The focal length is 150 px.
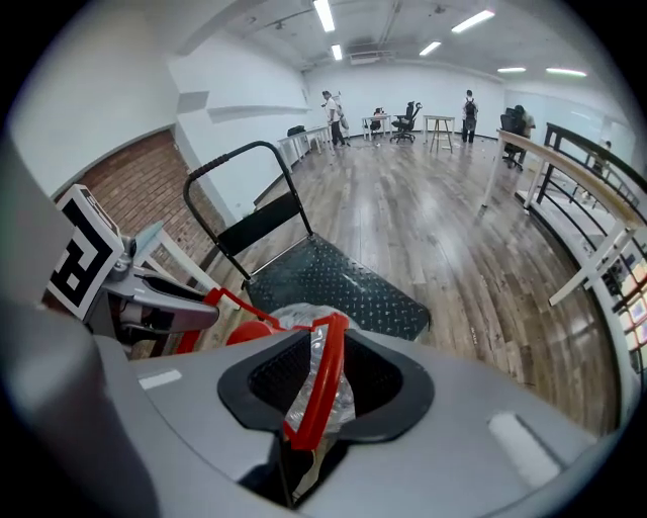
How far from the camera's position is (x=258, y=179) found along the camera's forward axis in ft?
7.234

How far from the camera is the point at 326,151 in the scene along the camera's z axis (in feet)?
12.751

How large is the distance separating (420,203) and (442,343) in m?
1.222

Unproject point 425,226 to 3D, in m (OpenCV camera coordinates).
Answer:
(0.793, -0.241, 1.073)

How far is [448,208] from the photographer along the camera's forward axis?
114.3 cm

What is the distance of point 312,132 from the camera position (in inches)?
95.20

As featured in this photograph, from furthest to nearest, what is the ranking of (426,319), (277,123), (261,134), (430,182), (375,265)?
(277,123) → (261,134) → (430,182) → (375,265) → (426,319)

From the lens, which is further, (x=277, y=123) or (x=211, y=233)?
(x=277, y=123)

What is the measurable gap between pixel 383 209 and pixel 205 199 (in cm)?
186.4

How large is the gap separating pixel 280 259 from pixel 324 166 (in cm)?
260.7

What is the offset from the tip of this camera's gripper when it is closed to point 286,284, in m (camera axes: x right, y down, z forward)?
(-0.201, 0.100, 0.689)

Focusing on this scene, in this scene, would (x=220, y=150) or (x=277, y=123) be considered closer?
(x=220, y=150)

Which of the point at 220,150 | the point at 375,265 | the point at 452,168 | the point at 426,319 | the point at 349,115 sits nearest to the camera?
the point at 426,319

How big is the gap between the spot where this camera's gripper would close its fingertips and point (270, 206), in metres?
0.745

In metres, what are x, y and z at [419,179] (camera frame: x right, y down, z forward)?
(1.183, -0.970, 1.627)

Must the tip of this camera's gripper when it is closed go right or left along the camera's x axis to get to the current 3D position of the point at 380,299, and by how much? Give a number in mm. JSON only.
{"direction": "right", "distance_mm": 245}

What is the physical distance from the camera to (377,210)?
1341 millimetres

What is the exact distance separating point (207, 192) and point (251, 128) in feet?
4.844

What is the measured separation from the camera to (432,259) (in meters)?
0.865

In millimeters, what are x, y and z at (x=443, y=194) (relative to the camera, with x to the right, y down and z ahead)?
(1248, -652, 1310)

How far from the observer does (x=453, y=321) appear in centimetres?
59.7

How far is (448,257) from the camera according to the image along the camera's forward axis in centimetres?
83.8

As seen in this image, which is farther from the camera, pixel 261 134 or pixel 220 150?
pixel 261 134

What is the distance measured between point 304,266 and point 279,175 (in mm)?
2705

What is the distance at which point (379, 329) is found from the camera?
0.541 metres

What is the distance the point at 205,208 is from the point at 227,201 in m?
0.262

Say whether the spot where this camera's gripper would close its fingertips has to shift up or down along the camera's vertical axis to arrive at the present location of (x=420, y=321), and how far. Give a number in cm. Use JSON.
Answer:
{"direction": "down", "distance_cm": 20.1}
